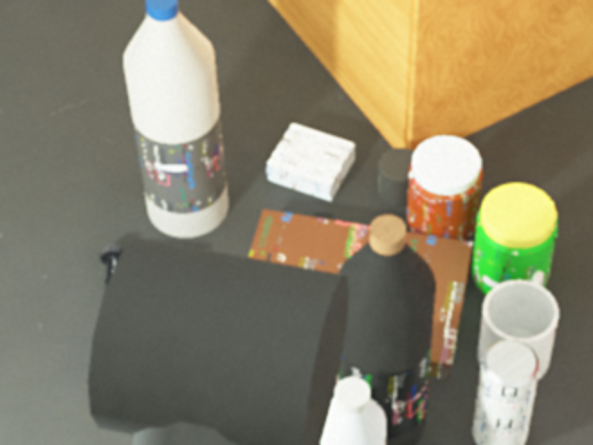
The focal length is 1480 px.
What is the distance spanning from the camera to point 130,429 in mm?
756

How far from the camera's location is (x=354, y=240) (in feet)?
5.195

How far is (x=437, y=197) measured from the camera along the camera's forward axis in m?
1.542

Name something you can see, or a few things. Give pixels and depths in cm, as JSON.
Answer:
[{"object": "cylinder", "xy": [395, 175], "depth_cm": 161.4}, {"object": "jar", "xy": [444, 188], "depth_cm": 153.1}, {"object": "box", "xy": [310, 161], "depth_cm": 165.4}]

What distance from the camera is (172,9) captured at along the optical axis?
140.8 cm
